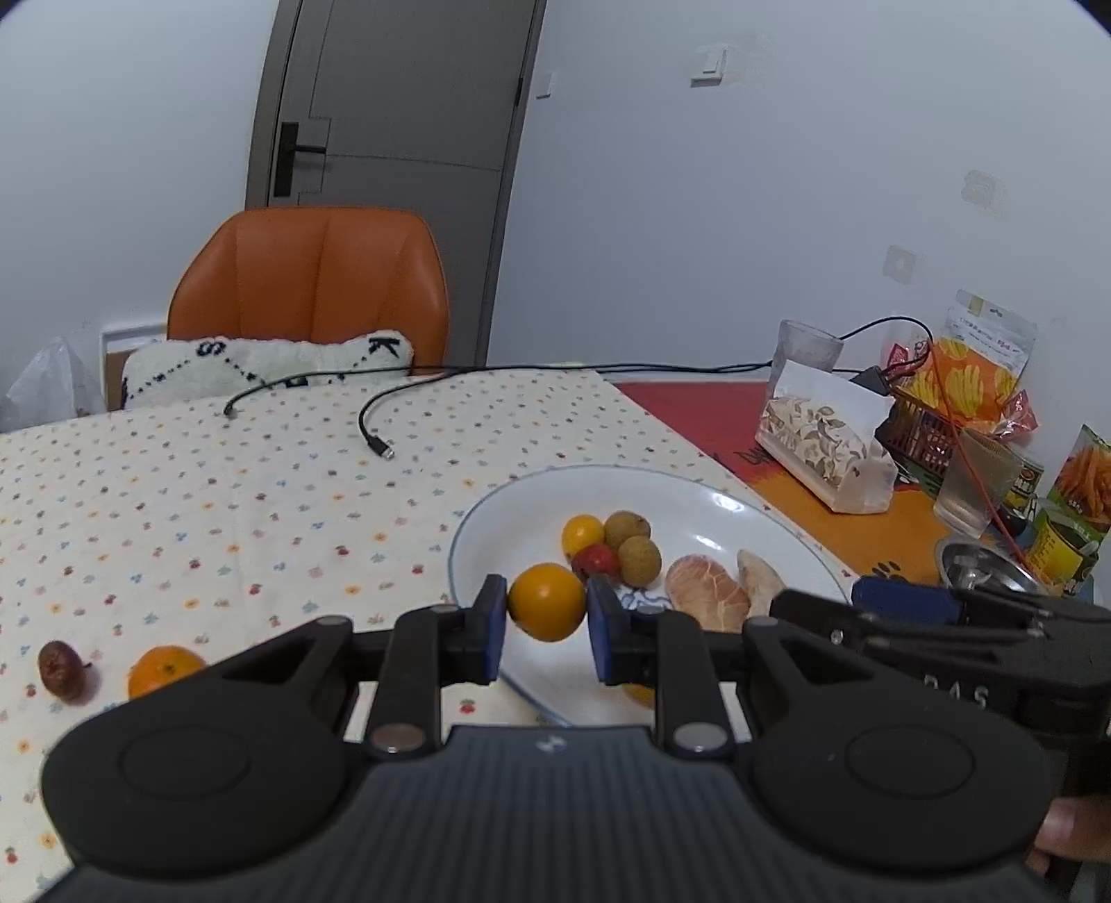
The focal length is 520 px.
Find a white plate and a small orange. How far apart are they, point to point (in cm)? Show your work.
White plate: pixel (511, 531), depth ~ 27.3 cm
Small orange: pixel (584, 531), depth ~ 28.2 cm
Offset across the image ~ 3.9 cm
Depth offset = 28.2 - 27.3 = 0.9 cm
Distance = sqrt(offset across the image**2 + depth offset**2) = sqrt(3.9**2 + 0.9**2) = 4.0 cm
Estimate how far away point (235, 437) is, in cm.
35.3
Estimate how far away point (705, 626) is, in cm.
24.3
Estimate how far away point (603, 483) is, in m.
0.318
